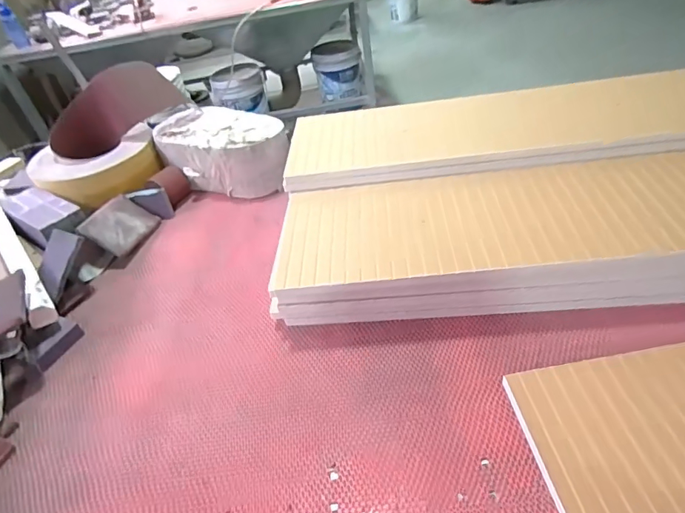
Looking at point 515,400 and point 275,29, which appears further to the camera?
point 275,29

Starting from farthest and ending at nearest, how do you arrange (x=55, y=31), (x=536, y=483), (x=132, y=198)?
(x=55, y=31) → (x=132, y=198) → (x=536, y=483)

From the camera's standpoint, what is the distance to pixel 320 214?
70.6 centimetres

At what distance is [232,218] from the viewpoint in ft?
2.813

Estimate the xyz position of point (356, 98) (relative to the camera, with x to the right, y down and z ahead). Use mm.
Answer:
(76, -861, 2532)

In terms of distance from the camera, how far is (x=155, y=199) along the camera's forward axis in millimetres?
885

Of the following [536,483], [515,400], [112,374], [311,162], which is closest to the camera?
[536,483]

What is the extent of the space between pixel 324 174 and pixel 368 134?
129 millimetres

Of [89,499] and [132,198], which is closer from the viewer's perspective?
[89,499]

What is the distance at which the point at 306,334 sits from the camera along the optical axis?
2.120 ft

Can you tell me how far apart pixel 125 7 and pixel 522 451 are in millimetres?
2715

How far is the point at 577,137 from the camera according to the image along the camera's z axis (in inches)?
27.61

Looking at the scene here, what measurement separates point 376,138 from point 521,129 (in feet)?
0.767

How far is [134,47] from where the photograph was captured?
2.041 m

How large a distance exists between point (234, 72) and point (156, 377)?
6.589 ft

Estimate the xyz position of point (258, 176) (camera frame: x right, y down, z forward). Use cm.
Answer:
(-15.8, -15.1, 87.8)

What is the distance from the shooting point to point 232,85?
2335mm

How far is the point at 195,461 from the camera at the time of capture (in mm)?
536

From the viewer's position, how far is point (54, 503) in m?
0.521

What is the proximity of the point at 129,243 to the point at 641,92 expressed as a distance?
2.816 ft

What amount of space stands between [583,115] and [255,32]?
2043mm

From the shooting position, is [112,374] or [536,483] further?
[112,374]

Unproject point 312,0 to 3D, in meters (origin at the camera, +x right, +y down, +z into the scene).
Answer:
(-0.132, -1.141, 2.074)
